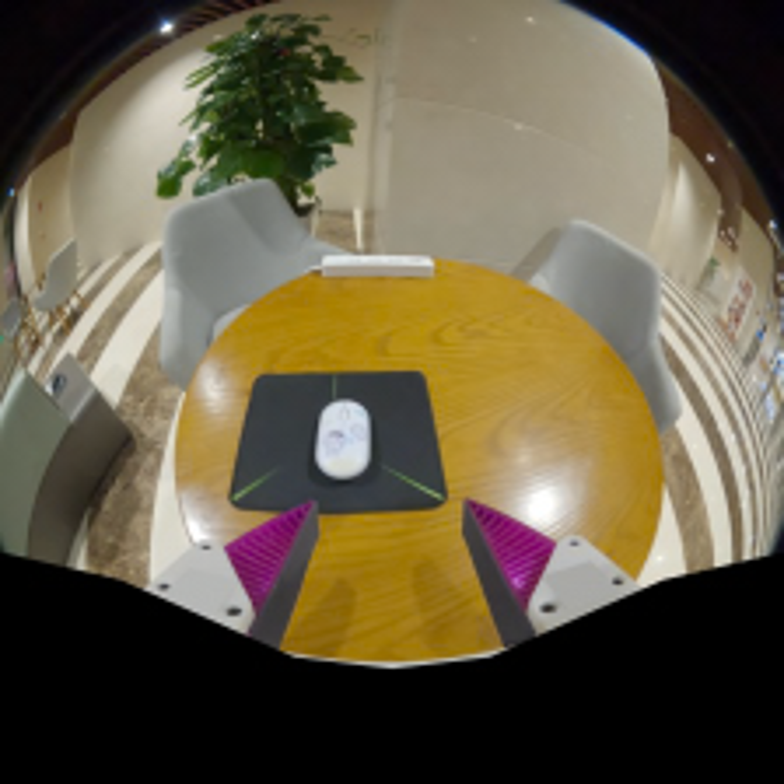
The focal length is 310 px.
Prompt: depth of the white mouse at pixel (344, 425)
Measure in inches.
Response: 13.7

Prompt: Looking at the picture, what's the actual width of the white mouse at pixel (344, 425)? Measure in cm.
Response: 5.9

